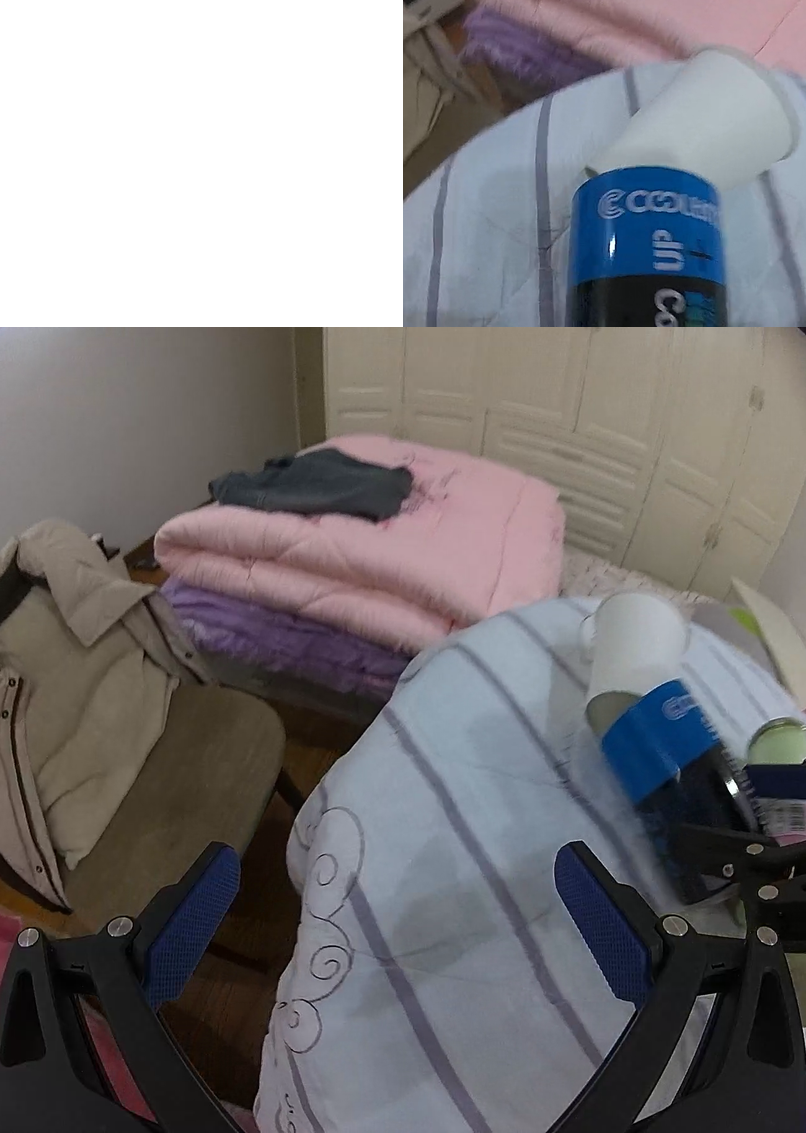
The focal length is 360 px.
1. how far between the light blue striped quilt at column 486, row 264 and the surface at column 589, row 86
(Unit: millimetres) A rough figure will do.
about 125 mm
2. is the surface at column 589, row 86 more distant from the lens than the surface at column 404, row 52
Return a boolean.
false
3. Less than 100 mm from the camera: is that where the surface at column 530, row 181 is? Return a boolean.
false
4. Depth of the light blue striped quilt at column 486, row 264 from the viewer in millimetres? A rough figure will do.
about 167 mm
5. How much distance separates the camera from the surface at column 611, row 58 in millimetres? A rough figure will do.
about 537 mm
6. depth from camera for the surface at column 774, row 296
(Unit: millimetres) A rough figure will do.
about 130 mm
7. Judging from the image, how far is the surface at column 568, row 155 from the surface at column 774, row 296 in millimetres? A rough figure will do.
about 126 mm
